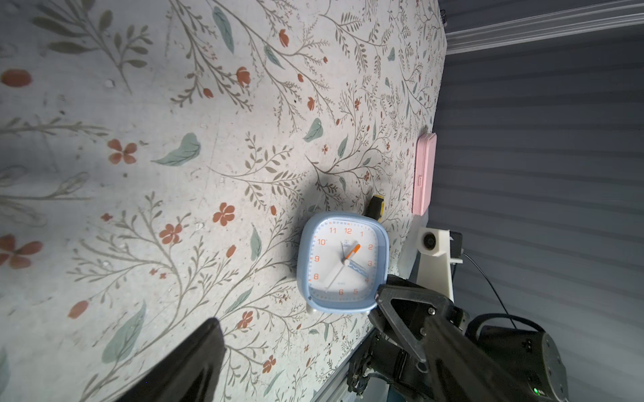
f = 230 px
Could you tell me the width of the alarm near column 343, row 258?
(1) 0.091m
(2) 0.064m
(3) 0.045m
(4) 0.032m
1

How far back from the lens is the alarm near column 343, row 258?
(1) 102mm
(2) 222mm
2

